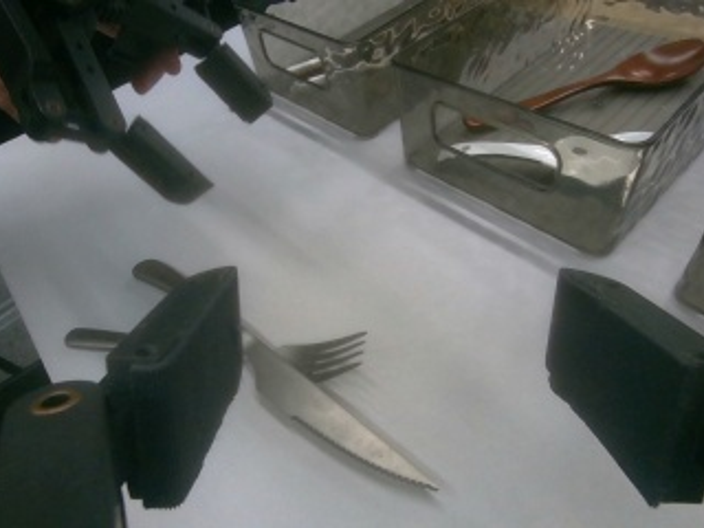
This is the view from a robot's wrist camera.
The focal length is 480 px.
What distance is the point at (410,29) from the camera at? Roughly is fine.
337 mm
In this photo, does the point at (443,104) lie less than 100 mm from the point the shot was taken from? Answer yes or no.
no
distance camera the point at (331,403)
Roughly is fine.
229 mm
